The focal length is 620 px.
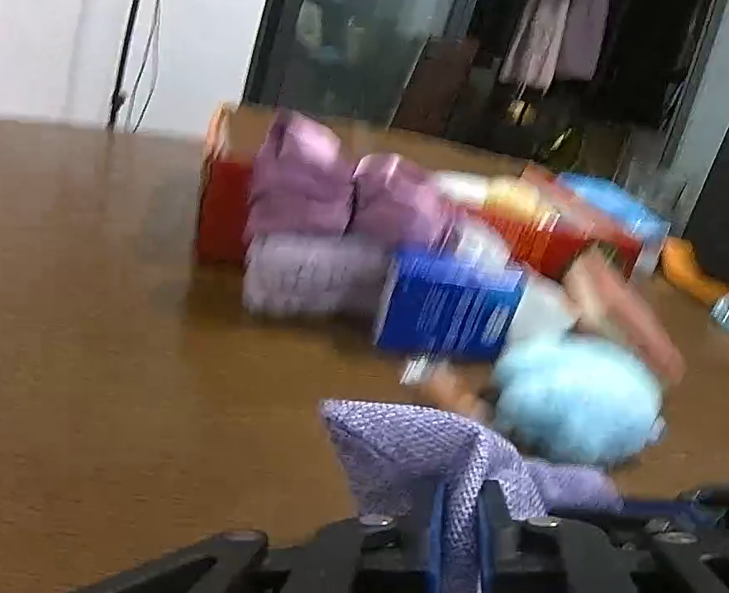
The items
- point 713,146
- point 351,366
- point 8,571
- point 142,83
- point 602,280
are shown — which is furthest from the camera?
point 713,146

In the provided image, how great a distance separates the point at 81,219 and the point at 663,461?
40.4 cm

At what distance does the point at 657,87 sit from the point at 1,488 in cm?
378.9

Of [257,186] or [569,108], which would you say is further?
[569,108]

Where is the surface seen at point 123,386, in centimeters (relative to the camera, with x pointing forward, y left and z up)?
(25.2, 10.5, -3.7)

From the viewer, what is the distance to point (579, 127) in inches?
146.25

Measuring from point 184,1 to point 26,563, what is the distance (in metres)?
1.89

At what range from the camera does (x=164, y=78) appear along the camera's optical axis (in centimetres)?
179.4

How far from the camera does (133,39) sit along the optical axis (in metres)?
1.70

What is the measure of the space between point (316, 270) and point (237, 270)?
8.2 cm

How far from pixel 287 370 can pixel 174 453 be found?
83mm

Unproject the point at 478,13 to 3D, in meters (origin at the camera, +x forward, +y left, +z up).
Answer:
(3.227, -0.599, 1.623)

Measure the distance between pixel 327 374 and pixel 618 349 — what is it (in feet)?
0.54

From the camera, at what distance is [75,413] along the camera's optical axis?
0.750ft

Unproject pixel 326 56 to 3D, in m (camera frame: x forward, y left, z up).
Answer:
(2.032, 0.153, 0.828)

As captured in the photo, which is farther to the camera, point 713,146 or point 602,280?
point 713,146

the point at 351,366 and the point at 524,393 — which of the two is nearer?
the point at 524,393

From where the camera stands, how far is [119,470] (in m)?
0.21

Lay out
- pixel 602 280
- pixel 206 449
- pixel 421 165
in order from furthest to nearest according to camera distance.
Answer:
pixel 421 165 > pixel 602 280 > pixel 206 449

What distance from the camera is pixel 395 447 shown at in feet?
0.49

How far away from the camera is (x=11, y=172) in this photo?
18.39 inches

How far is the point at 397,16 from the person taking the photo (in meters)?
2.01

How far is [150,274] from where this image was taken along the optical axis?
1.167ft
